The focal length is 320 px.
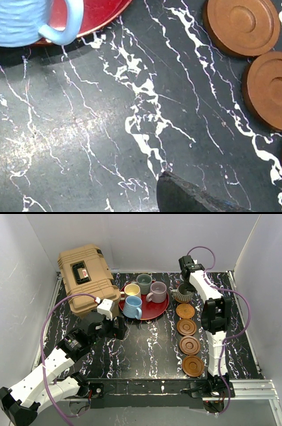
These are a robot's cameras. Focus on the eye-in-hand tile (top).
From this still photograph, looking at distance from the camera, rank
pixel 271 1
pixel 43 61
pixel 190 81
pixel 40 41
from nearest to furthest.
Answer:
pixel 40 41 < pixel 43 61 < pixel 190 81 < pixel 271 1

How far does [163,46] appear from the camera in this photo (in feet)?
1.441

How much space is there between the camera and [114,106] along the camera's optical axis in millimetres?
389

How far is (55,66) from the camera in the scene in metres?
0.374

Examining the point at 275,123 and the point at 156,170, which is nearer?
the point at 156,170

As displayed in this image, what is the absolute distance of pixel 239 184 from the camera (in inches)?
16.69

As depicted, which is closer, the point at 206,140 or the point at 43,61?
the point at 43,61

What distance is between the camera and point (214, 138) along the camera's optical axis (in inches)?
16.87

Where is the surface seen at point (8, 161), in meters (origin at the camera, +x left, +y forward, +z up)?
(0.141, 0.322, -0.058)

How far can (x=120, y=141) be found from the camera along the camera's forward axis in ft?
1.244

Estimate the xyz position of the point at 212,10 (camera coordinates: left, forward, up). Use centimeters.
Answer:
(-8.9, 47.1, 12.5)

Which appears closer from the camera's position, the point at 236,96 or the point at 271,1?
the point at 236,96

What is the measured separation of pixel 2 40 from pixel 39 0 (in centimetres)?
5.4

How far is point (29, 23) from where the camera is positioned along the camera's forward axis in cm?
31.0

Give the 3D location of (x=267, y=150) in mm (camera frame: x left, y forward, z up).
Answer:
(-157, 454, -59)

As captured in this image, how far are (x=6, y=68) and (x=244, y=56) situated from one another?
0.308m

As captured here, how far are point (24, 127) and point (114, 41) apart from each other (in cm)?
15.7

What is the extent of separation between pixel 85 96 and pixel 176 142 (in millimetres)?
122

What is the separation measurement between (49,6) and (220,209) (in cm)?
28.1

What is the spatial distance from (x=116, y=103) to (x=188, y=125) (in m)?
0.094

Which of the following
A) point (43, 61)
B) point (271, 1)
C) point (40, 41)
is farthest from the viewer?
point (271, 1)

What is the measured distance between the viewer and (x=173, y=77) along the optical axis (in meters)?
0.431

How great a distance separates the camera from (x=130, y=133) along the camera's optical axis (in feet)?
1.270
